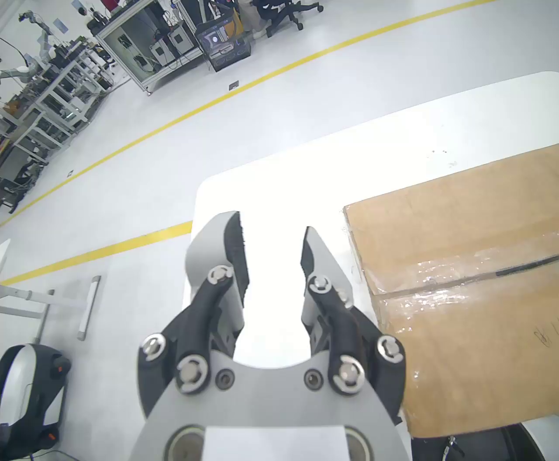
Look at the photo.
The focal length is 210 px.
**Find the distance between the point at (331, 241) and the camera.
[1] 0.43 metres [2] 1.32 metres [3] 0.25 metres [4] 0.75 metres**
[1]

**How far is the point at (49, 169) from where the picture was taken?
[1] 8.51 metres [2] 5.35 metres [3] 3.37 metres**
[3]

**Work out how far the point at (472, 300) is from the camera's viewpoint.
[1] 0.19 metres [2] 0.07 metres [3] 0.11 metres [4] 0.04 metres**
[1]

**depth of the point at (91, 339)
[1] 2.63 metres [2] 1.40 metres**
[2]

